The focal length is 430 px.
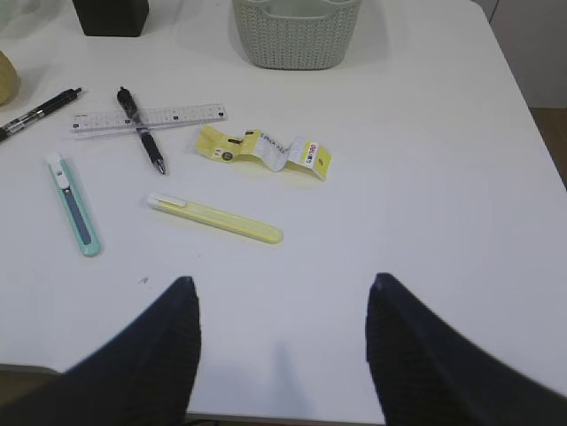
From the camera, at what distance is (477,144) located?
471mm

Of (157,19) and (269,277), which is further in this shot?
(157,19)

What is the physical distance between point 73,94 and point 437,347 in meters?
0.513

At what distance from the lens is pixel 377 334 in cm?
10.8

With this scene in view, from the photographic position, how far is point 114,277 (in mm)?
363

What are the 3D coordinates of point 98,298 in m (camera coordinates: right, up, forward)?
(-0.150, -0.082, 0.351)

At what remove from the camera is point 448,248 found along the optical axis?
0.388 meters

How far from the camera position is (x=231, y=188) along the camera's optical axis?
42.5cm

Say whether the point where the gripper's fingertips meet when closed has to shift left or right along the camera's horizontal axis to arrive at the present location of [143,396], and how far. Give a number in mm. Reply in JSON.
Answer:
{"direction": "left", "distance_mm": 23}

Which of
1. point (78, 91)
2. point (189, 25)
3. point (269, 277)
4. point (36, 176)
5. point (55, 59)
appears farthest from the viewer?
point (189, 25)

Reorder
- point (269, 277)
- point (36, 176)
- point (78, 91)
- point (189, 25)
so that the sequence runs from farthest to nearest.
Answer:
point (189, 25), point (78, 91), point (36, 176), point (269, 277)

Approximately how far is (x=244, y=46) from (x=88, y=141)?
214 millimetres

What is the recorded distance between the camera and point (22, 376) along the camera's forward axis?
1.085ft

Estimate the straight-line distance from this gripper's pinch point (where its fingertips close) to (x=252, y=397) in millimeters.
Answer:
221

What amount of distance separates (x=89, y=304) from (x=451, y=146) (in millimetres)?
380

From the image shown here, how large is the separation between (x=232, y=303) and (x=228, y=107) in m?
0.240

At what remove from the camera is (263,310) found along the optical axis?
13.70 inches

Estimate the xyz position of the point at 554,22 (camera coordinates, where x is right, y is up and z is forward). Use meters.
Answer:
(0.804, 0.518, 1.308)

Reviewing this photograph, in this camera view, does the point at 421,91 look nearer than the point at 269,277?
No

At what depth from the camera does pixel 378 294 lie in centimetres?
10.6

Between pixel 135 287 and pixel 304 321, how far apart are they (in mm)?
141

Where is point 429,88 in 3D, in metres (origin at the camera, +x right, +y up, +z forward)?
(0.175, 0.130, 0.530)

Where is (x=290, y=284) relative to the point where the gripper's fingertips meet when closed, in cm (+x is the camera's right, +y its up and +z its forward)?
(0.5, -4.8, 24.1)

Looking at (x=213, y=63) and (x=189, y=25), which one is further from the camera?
(x=189, y=25)

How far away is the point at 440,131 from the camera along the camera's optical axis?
48.3 centimetres

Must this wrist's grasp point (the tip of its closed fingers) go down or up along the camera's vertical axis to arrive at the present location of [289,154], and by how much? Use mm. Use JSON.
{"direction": "up", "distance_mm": 66}

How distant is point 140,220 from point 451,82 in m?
0.397
